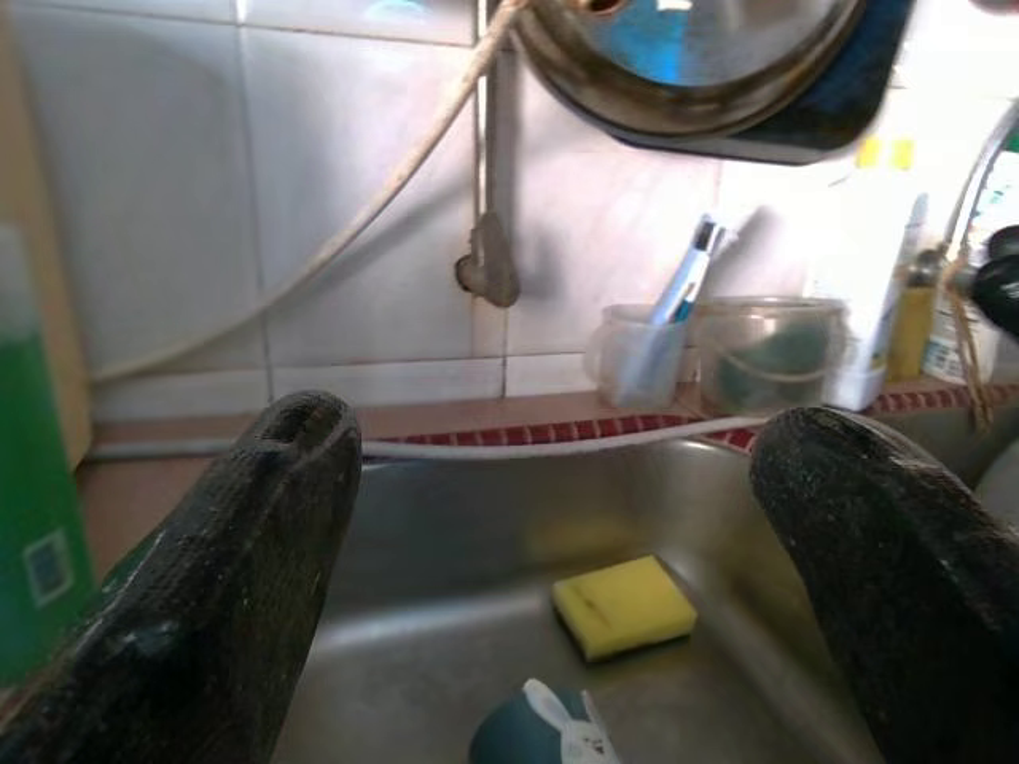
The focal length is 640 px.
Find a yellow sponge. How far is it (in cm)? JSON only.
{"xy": [623, 607], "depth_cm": 50.3}
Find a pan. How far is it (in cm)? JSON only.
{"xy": [702, 64], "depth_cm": 44.1}
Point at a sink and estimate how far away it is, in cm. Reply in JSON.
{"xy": [445, 573], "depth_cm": 49.4}
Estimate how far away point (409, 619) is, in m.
0.487
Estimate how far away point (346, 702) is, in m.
0.436
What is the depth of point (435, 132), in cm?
40.3
